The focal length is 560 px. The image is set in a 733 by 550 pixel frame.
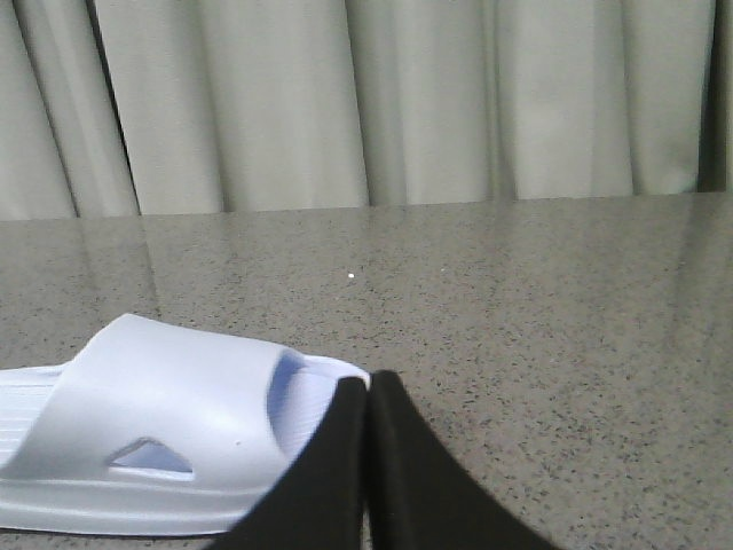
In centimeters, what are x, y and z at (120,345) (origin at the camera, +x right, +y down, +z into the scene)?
(-10.3, 3.4, 23.4)

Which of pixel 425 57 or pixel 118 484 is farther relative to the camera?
pixel 425 57

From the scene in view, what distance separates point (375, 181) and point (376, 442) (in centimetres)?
58.8

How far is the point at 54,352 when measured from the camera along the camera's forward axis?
0.36 m

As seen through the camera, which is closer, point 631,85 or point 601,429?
point 601,429

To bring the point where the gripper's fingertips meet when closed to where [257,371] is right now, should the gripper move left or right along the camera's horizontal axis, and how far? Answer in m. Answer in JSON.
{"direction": "left", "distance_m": 0.049}

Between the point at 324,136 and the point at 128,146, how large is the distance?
0.721 feet

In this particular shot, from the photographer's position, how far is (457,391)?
292 mm

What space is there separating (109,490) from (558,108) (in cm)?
54.9

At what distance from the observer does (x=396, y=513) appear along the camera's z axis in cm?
6.8

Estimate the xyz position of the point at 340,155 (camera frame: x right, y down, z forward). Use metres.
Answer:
(-0.034, -0.121, 0.630)

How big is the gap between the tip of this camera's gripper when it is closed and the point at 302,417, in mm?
131

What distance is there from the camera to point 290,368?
0.26 m

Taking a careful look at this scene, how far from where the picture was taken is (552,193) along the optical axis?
0.63 metres

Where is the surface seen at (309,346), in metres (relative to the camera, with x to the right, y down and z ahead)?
(-0.038, 0.051, 0.345)

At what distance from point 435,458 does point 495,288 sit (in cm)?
34.2

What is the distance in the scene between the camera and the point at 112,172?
2.115 ft

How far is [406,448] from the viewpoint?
0.08 m

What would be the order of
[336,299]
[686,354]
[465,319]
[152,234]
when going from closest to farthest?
[686,354], [465,319], [336,299], [152,234]

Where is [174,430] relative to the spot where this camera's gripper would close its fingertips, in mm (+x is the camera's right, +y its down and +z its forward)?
(-76, 32, 99)

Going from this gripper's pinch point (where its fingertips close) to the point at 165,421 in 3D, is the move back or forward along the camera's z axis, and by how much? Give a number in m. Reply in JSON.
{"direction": "forward", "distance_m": 0.100}

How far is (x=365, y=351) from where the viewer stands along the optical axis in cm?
33.6

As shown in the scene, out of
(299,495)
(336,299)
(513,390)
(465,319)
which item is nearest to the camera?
(299,495)

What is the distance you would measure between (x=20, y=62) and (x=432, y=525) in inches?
28.05

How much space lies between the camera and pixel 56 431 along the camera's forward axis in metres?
0.21

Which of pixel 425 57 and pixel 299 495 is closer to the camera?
pixel 299 495

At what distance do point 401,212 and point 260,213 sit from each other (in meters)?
0.16
